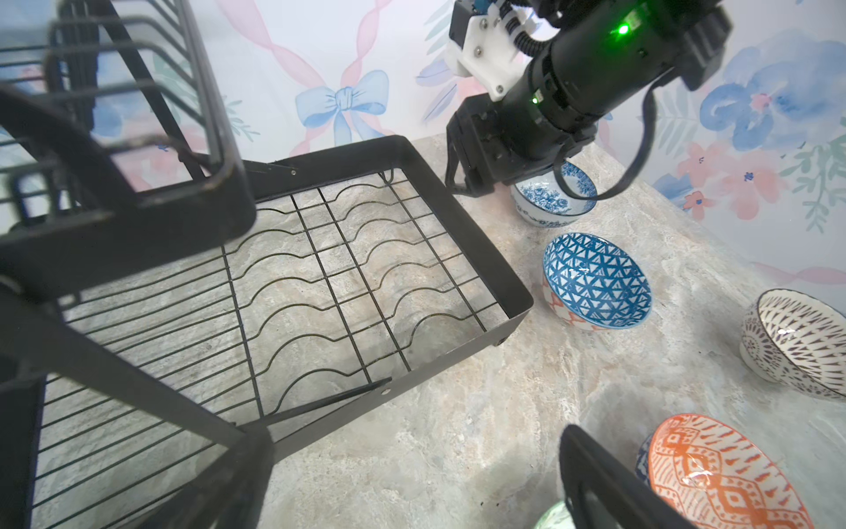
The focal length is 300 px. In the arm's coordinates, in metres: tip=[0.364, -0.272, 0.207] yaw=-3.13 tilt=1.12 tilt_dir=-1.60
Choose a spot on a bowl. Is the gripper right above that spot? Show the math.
Bowl: pixel (597, 292)
Where the gripper would land: (394, 487)
Gap right in the picture ≈ 0.241 m
Gap up in the picture ≈ 0.181 m
Picture right, in the arm's axes = (cos(yaw), sin(yaw)) = (cos(-3.13), sin(-3.13)) = (-1.000, -0.012)
Picture up, in the arm's axes = (-sin(yaw), cos(yaw)) = (0.012, -1.000)
Move = gap right · picture right + gap up · picture up = 0.241 · (-1.000, -0.012) + 0.181 · (0.012, -1.000) = (-0.239, -0.184) m
Goal = tip + move = (0.364, -0.272) + (-0.239, -0.184) = (0.125, -0.456) m
Distance to move = √((-0.239)² + (-0.184)²) = 0.302 m
Lined up (within 0.02 m)? 0.302 ≥ 0.02, so no
